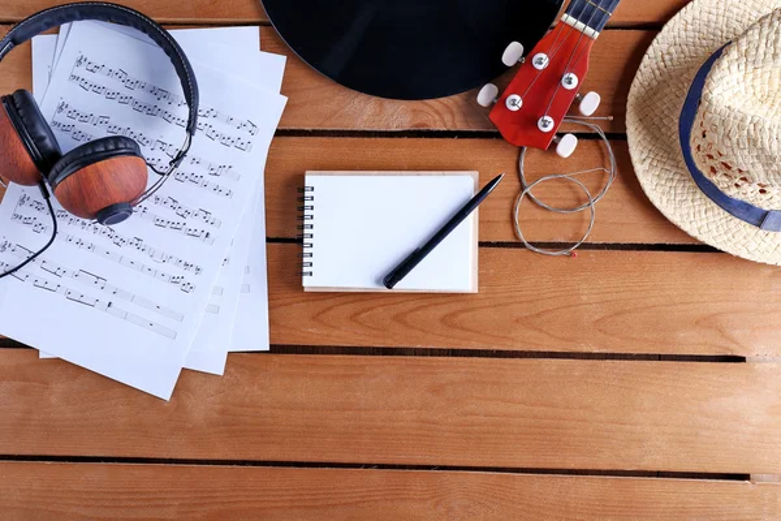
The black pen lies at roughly 80.0 centimetres from the camera.
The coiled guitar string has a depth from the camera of 81.9 centimetres.
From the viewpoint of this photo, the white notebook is 81.4 centimetres away.
